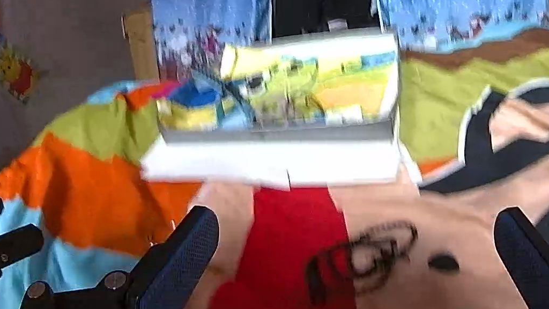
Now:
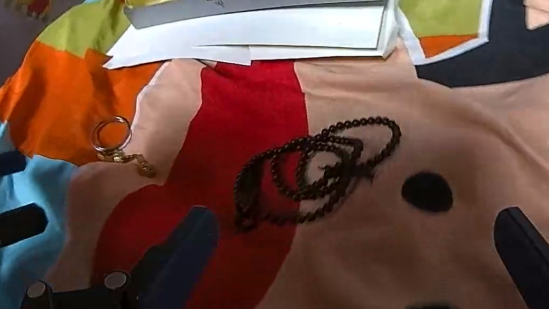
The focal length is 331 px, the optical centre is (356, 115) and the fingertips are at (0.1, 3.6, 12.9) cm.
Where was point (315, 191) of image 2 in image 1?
[367, 274]
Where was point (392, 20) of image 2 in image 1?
[397, 153]
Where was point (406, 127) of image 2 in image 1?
[420, 227]
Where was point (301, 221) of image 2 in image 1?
[359, 294]
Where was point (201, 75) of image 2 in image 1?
[251, 197]
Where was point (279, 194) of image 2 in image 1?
[338, 278]
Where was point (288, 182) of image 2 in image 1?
[343, 270]
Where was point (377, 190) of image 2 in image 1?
[411, 267]
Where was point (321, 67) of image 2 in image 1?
[349, 191]
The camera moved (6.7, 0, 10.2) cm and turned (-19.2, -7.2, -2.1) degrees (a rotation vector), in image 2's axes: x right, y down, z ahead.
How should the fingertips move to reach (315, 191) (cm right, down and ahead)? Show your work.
In image 1: (367, 274)
Lens distortion: large, but it mostly cancels out here
With the camera's turn undone = (367, 274) rotated by (19.2, 7.2, 2.1) degrees = (403, 154)
Shift in x = 403 - 315 = 88 px
Pixels from centre = 403 - 356 = 47 px
Depth = (focal length · move right - pixels from centre · move ahead) / shift = (331 · 6.7 - 47 · 10.2) / 88 = (2217.7 - 479.4) / 88 = 1738.3 / 88 = 19.8 cm
Right of the camera ≈ -2.5 cm
Down from the camera ≈ 4.7 cm
From the fingertips = (right, down, depth) - fingertips = (-2.5, 4.7, 19.8) - (0.1, 3.6, 12.9) = (-2.6, 1.1, 6.9) cm
Between the fingers? no
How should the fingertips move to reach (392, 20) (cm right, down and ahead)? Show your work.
In image 1: (397, 153)
Lens distortion: small
With the camera's turn undone = (397, 153) rotated by (19.2, 7.2, 2.1) degrees = (442, 43)
Shift in x = 442 - 392 = 50 px
Pixels from centre = 442 - 356 = 86 px
Depth = (focal length · move right - pixels from centre · move ahead) / shift = (331 · 6.7 - 86 · 10.2) / 50 = (2217.7 - 877.2) / 50 = 1340.5 / 50 = 26.8 cm
Right of the camera ≈ 3.0 cm
Down from the camera ≈ -8.0 cm
From the fingertips = (right, down, depth) - fingertips = (3.0, -8.0, 26.8) - (0.1, 3.6, 12.9) = (2.9, -11.6, 13.9) cm
Between the fingers? no
